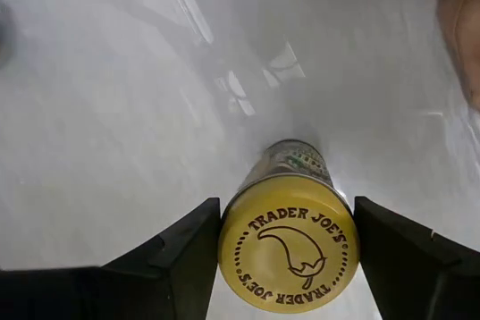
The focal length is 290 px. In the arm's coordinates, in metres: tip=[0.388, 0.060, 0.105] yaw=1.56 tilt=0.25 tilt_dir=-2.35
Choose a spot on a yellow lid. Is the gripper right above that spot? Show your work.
Yellow lid: pixel (289, 253)
Where the gripper would land: (291, 209)
Offset right in the image ≈ 0.001 m
Offset up in the image ≈ -0.009 m
Image right, in the arm's axes = (cos(yaw), sin(yaw)) = (cos(1.56), sin(1.56)) = (0.011, 1.000)
Image up, in the arm's axes = (-sin(yaw), cos(yaw)) = (-1.000, 0.011)
Move = offset right × image right + offset up × image up = 0.001 × (0.011, 1.000) + (-0.009) × (-1.000, 0.011) = (0.009, 0.001) m
New position = tip + move = (0.388, 0.060) + (0.009, 0.001) = (0.397, 0.061) m
Distance to move = √(0.009² + 0.001²) = 0.009 m
Lined up (within 0.02 m)? 0.009 < 0.02, so yes
